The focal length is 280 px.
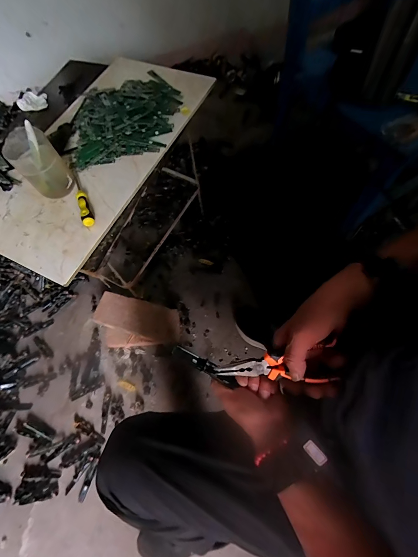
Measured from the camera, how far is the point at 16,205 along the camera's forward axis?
54.3 cm

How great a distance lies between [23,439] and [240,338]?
0.654m

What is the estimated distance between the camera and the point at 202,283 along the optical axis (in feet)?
2.973

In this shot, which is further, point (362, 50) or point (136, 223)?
point (136, 223)

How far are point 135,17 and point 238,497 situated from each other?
59.78 inches

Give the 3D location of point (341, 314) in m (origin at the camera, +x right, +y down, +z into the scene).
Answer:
(0.157, 0.043, 0.326)

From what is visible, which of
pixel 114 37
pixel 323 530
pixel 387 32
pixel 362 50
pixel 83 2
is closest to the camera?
pixel 323 530

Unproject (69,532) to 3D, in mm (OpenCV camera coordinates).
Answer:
(-332, 604, 658)

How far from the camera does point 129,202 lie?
0.535 meters

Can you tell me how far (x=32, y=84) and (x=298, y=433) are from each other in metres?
1.560

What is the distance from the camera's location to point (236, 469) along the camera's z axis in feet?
1.093

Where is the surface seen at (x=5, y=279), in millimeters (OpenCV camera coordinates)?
(-679, 4, 925)

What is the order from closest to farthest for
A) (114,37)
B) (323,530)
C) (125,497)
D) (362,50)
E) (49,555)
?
(323,530) < (125,497) < (362,50) < (49,555) < (114,37)

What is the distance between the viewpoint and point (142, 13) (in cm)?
106.7

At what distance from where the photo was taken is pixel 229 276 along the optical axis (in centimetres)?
90.1

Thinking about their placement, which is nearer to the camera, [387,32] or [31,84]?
[387,32]

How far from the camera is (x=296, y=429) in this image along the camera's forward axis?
0.323 metres

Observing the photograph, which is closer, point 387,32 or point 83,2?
point 387,32

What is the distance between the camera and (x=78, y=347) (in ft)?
2.815

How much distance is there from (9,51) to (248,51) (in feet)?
3.072

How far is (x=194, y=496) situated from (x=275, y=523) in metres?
0.092

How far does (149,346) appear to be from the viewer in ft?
2.746

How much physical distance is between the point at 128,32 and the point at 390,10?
1094 mm
